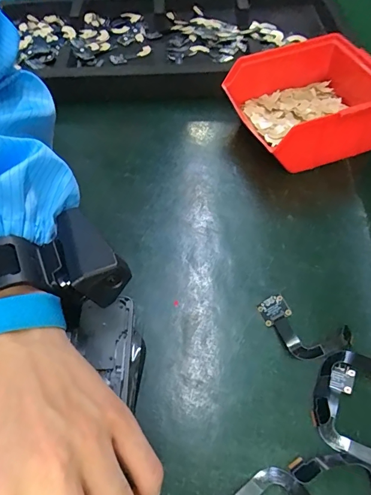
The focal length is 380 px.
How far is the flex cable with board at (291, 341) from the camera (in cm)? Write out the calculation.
Opposite edges: (257, 305), (350, 348)
Physical size ≈ 7.4 cm
Size in pixels = √((350 − 257)² + (348 − 305)²) = 102 px
Depth = focal length × physical size ÷ size in pixels = 380 × 7.4 ÷ 102 = 27.6 cm
